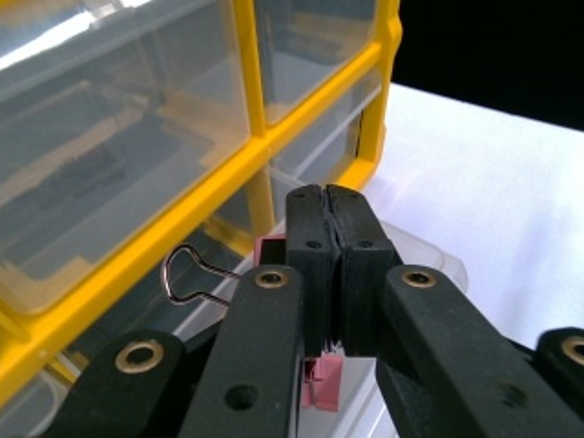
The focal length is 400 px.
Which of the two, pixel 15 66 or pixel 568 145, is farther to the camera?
pixel 568 145

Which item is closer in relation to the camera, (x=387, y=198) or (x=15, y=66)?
(x=15, y=66)

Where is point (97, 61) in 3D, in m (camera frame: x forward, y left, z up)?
(0.106, 0.053, 0.043)

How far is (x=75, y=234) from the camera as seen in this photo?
0.12 meters

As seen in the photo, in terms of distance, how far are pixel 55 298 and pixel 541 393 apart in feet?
0.43

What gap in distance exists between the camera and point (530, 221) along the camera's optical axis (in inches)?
12.03

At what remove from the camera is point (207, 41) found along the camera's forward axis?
0.451ft

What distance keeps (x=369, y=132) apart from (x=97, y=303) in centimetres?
23.3

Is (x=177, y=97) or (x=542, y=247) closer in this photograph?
(x=177, y=97)

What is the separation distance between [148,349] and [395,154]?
1.098ft

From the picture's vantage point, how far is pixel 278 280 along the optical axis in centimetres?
7.8

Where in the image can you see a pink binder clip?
[323,378]

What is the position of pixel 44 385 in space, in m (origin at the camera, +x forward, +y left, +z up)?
(0.130, 0.081, -0.055)

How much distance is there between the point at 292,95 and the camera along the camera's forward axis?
0.20 metres

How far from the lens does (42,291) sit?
0.12 metres

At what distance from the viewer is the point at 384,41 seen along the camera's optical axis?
255mm

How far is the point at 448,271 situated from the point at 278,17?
4.88 inches

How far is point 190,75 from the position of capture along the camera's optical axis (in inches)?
5.41
